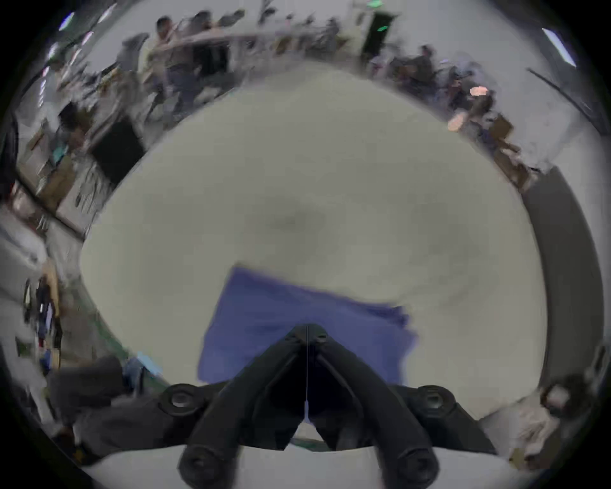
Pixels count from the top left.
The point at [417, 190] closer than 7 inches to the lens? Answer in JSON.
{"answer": false}
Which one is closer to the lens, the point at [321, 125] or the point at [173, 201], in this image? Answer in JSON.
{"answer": "point at [173, 201]"}
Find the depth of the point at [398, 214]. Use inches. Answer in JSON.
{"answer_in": 14.1}
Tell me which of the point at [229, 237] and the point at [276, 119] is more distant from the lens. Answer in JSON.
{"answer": "point at [276, 119]"}
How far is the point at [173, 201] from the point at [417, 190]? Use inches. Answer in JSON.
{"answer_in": 22.2}
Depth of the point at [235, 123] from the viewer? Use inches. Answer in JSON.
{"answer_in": 15.5}
